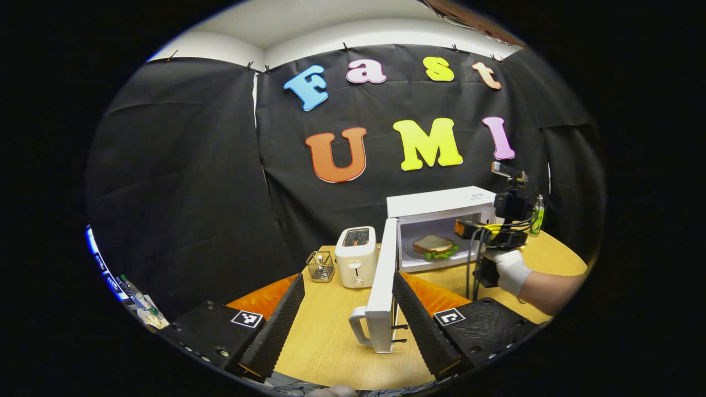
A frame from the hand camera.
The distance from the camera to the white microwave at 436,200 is 21.0 inches.
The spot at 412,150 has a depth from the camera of 31.7 inches.
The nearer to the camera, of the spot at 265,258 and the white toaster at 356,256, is the white toaster at 356,256.
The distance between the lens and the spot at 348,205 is 33.8 inches.
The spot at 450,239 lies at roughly 21.3 inches from the camera.
